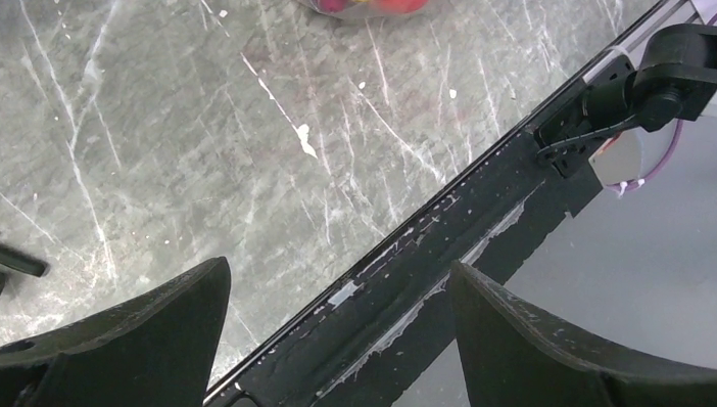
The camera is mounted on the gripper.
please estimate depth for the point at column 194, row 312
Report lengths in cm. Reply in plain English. From the viewpoint of this photo, the point at column 194, row 312 is 11.6cm away.
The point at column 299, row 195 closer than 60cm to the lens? Yes.
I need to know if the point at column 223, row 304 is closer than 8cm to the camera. No.
